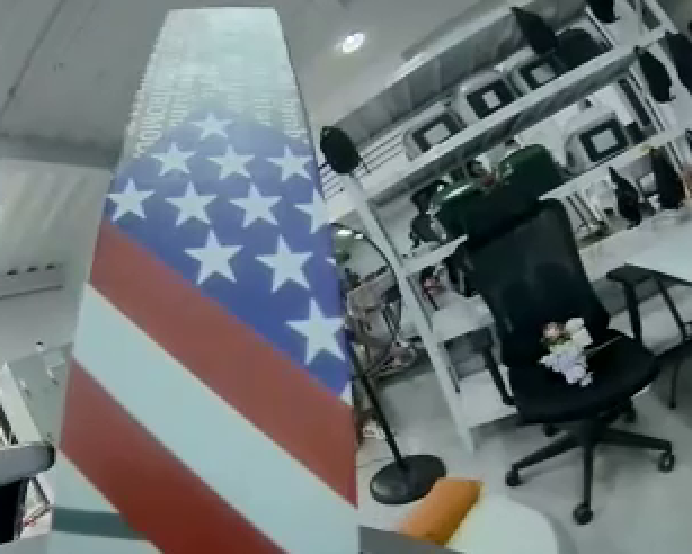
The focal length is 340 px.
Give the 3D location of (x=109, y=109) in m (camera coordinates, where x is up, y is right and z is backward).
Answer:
(1.261, -1.501, -1.924)

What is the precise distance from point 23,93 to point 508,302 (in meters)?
2.69

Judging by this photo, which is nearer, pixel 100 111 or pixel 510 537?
pixel 510 537

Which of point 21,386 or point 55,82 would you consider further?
point 21,386

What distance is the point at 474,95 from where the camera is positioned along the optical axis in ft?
5.71

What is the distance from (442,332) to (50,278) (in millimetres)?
4005

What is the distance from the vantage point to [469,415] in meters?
1.81

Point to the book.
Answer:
[210, 431]

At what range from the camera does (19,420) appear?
1872mm

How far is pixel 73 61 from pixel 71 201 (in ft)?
4.80

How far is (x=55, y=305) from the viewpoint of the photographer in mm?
2933

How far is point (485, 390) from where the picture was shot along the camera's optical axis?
2026mm

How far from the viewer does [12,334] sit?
2313 mm

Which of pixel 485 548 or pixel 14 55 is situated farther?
pixel 14 55

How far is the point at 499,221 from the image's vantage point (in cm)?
156.6

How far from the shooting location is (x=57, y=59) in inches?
52.29

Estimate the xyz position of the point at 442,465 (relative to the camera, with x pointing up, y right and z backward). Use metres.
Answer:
(-0.943, 0.562, -1.693)

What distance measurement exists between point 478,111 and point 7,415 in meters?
4.29
